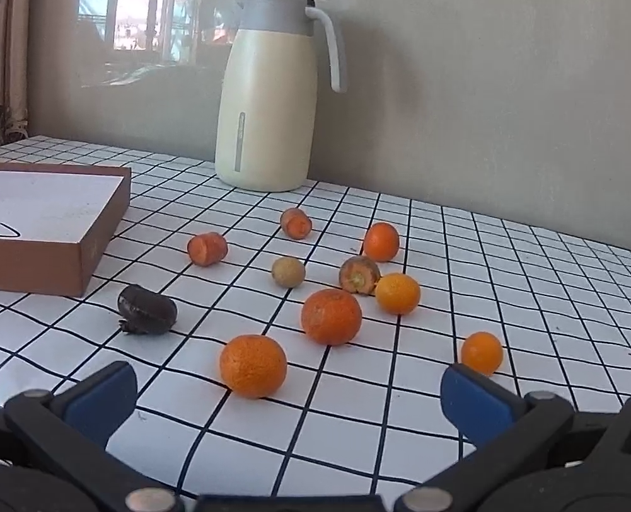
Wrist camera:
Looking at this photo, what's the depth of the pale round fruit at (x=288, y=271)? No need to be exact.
The pale round fruit at (x=288, y=271) sits about 40 cm away.

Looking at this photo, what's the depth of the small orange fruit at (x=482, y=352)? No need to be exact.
The small orange fruit at (x=482, y=352) sits about 31 cm away.

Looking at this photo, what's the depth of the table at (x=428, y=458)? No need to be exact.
The table at (x=428, y=458) sits about 24 cm away.

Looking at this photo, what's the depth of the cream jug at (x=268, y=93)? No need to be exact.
The cream jug at (x=268, y=93) sits about 58 cm away.

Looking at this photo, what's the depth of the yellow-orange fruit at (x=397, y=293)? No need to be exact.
The yellow-orange fruit at (x=397, y=293) sits about 38 cm away.

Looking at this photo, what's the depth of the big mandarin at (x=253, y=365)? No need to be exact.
The big mandarin at (x=253, y=365) sits about 26 cm away.

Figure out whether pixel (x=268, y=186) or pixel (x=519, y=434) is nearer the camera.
It's pixel (x=519, y=434).

